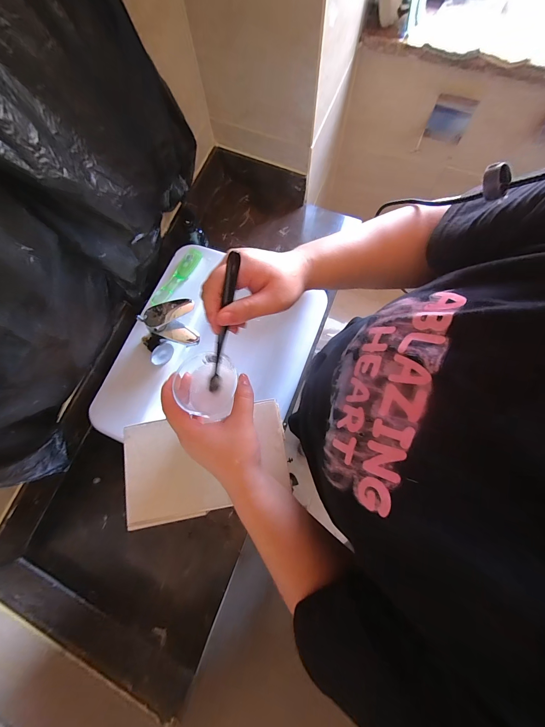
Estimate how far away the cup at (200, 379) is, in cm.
33.4
